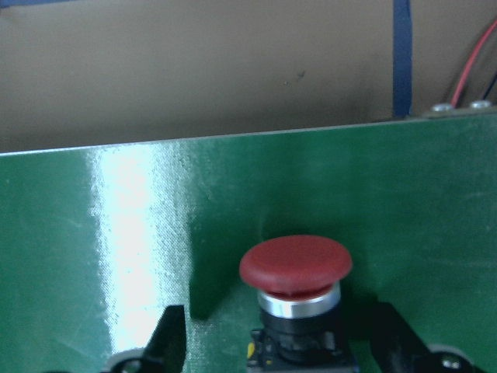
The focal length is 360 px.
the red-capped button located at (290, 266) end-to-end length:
4.1 centimetres.
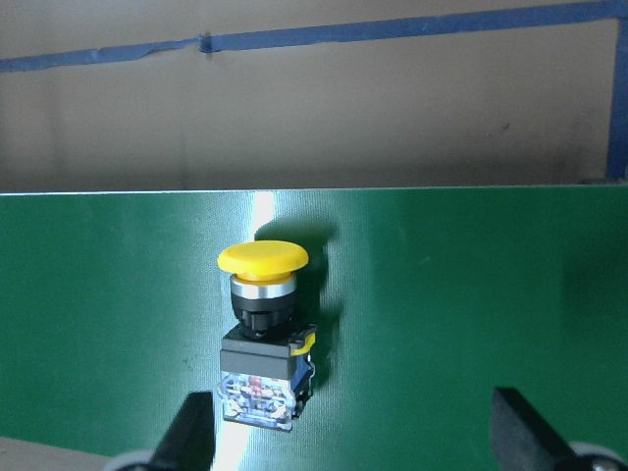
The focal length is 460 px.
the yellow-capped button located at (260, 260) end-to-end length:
4.0 centimetres.
